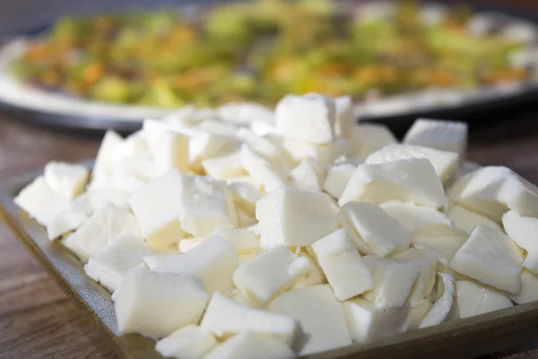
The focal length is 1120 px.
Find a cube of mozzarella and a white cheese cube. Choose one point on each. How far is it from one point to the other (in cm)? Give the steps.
Cube of mozzarella: pixel (396, 183), depth ≈ 25.7 cm
White cheese cube: pixel (182, 207), depth ≈ 25.7 cm
Offset across the image ≈ 5.0 cm
Depth offset = 25.7 − 25.7 = 0.0 cm
Distance = √(offset across the image² + depth offset²) = √(5.0² + 0.0²) = 5.0 cm
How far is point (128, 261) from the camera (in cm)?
25.5
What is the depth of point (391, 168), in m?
0.259
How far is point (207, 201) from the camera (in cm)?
26.0
